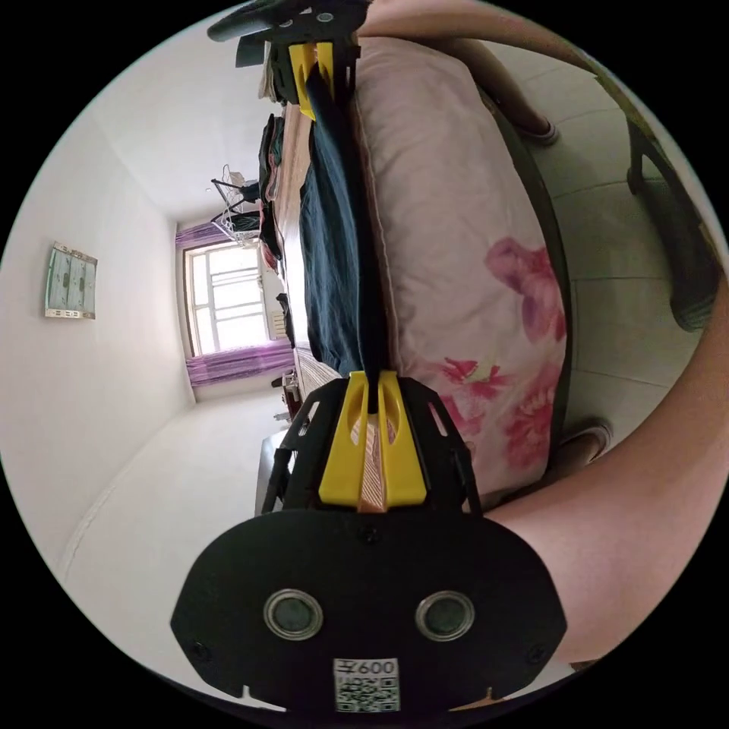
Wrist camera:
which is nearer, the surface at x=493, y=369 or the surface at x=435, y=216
the surface at x=435, y=216
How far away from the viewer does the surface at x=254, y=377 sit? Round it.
about 419 cm
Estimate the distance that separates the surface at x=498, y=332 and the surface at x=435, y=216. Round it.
about 12 cm
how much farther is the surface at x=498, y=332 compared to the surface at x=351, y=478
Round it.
about 10 cm
